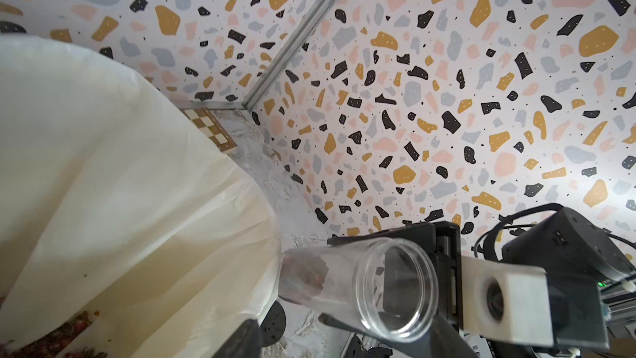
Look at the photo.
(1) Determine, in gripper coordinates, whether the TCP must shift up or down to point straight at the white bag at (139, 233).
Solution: down
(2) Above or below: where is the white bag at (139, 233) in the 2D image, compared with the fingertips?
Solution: above
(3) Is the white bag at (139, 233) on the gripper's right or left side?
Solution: left
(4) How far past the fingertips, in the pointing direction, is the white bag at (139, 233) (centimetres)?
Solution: ~14.8 centimeters
